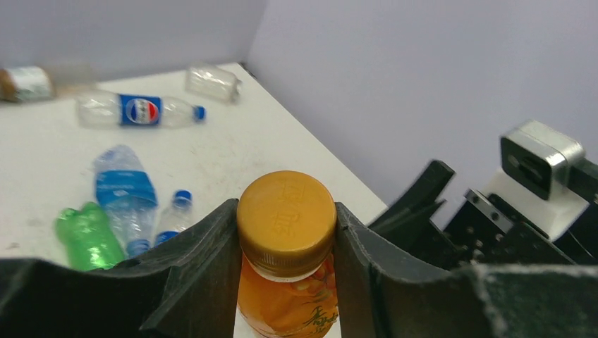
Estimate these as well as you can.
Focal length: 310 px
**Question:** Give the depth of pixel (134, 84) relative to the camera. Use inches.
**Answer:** 26.7 inches

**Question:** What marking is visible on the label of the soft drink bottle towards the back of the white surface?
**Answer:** The label bears a round red, white and blue logo.

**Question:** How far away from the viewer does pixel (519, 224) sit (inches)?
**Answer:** 8.1 inches

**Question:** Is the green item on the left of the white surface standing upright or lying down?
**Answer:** Lying down

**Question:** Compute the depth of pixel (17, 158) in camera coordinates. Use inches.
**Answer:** 18.4 inches

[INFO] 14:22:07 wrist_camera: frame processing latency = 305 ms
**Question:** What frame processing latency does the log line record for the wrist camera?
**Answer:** 305 ms

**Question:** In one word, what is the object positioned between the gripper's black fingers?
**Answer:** Bottle

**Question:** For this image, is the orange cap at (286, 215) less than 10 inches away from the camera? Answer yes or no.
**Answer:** yes

